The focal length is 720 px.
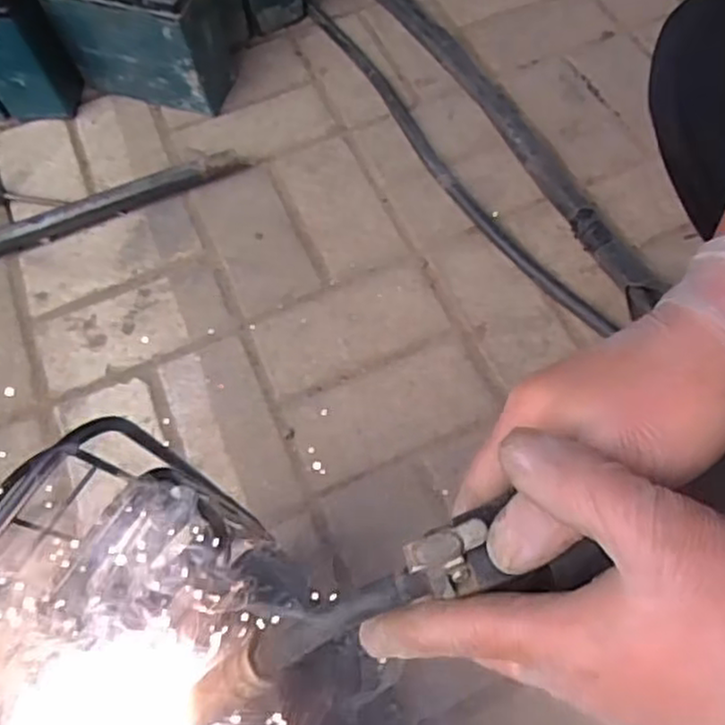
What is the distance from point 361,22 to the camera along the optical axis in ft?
2.911

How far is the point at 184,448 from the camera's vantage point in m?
0.676

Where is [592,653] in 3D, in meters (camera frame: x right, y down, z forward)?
(0.069, 0.086, 0.217)

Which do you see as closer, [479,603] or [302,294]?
[479,603]

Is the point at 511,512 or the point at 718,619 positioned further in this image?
the point at 511,512

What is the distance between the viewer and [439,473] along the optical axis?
25.19 inches

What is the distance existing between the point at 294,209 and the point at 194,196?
0.110 m

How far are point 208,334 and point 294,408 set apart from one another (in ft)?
0.395

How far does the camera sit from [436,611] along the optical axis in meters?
0.259

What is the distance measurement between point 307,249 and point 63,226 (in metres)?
0.259

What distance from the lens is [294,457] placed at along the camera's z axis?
0.666 m

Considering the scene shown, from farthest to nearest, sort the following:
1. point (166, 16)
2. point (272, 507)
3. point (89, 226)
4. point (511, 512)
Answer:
point (89, 226) > point (166, 16) > point (272, 507) > point (511, 512)

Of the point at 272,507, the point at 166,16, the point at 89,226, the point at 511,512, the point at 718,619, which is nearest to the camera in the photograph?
the point at 718,619

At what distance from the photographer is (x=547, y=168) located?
757 mm

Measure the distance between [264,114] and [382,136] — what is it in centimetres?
14.9

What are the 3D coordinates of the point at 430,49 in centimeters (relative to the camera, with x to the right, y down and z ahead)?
(8.5, -38.9, 85.6)

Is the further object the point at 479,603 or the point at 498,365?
the point at 498,365

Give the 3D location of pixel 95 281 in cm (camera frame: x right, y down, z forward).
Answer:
(-27.7, -8.7, 76.0)

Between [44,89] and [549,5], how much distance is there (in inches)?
24.80

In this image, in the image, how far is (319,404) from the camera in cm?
68.7

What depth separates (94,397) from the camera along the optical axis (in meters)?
0.706

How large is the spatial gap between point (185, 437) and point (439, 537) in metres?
0.461

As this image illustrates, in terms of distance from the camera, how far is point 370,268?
0.748 metres
